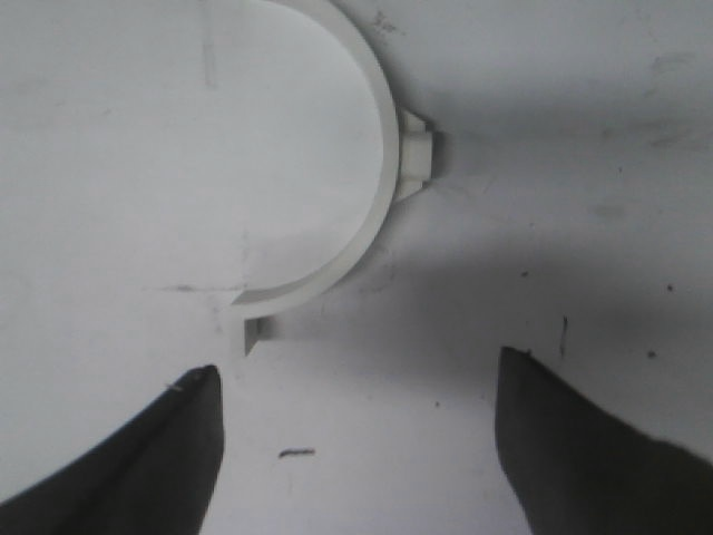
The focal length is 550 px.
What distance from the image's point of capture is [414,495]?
234mm

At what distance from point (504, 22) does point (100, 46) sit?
15.2 centimetres

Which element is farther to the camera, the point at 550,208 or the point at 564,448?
the point at 550,208

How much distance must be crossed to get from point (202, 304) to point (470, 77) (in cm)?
13.8

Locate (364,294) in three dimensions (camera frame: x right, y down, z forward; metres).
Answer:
(0.005, 0.016, 0.221)

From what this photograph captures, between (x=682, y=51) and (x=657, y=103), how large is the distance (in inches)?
0.79

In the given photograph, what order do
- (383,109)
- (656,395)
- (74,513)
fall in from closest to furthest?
(74,513) < (383,109) < (656,395)

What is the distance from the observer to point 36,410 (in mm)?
234

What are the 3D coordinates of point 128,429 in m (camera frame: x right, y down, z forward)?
(-0.036, 0.028, 0.088)

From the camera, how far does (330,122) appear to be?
21.2 cm

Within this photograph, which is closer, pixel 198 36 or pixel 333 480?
pixel 198 36

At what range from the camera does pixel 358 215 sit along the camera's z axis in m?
0.217

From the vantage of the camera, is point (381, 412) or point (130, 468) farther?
point (381, 412)

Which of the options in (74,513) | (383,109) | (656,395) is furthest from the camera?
(656,395)

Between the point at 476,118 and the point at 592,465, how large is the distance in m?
0.156

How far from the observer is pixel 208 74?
0.211 metres

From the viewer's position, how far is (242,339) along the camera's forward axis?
0.211 metres

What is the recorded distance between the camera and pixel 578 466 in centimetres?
8.1

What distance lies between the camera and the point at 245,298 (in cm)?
21.3

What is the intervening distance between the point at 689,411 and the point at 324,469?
15.1 cm

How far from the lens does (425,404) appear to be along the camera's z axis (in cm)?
22.8

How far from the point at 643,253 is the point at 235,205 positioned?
0.161m

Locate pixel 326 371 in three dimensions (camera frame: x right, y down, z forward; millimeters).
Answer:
(-11, 48, 227)
